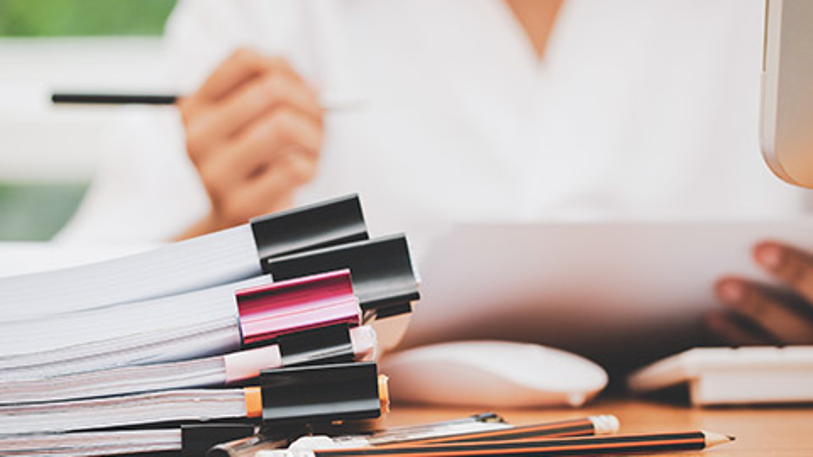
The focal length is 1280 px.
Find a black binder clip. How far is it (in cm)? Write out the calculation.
Position in the image: (366, 269)
Edge pixels: (265, 259), (417, 281)
Span in the image = √((417 − 265)² + (281 − 259)²) = 154 px
Physical span ≈ 4.8 cm
Distance from the camera = focal length × physical span / span in the image = 1280 × 4.8 / 154 = 39.9 cm
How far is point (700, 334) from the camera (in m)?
0.530
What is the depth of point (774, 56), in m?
0.402
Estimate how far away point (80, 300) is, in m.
0.398
